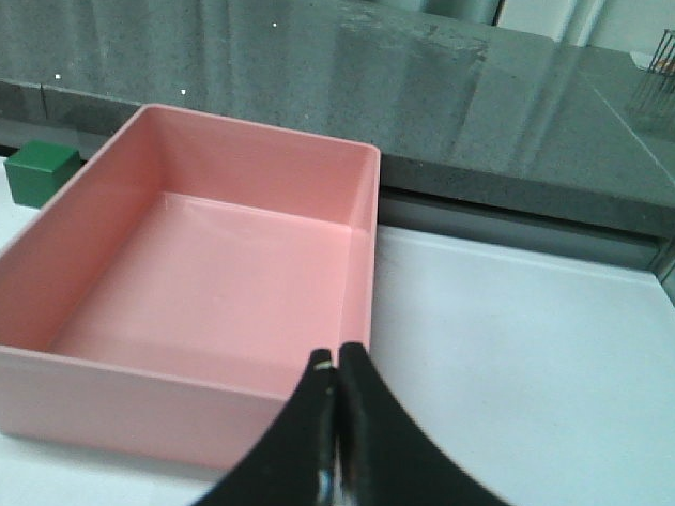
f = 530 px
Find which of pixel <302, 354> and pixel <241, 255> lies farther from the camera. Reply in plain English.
Pixel <241, 255> lies farther out.
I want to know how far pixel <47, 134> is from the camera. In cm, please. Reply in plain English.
Somewhere near 56.5 centimeters.
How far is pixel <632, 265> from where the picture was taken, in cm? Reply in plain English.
Depth: 62.3 centimeters.
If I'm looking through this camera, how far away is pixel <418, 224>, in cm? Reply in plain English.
Maybe 60.7 centimeters.
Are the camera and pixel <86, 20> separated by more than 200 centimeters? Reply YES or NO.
NO
